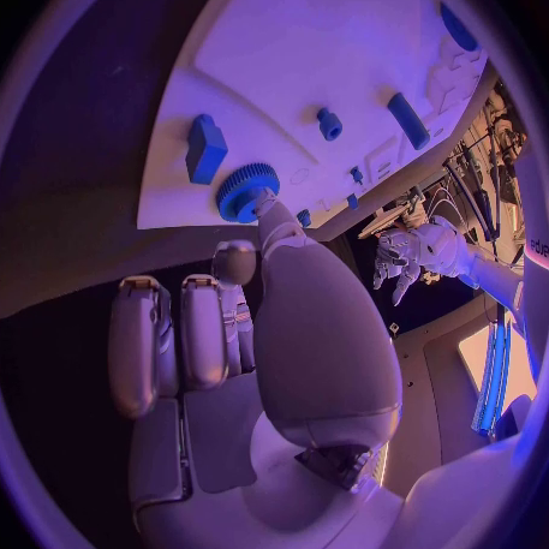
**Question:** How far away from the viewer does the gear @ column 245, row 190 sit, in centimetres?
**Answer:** 12.7 cm

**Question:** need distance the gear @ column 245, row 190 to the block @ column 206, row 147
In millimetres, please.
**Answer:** 66 mm

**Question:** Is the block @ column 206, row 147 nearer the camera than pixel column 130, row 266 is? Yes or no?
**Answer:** yes

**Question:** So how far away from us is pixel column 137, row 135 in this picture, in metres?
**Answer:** 0.058 m

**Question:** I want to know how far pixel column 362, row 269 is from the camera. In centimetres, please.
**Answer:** 234.2 cm

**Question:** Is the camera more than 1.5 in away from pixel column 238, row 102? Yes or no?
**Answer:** yes

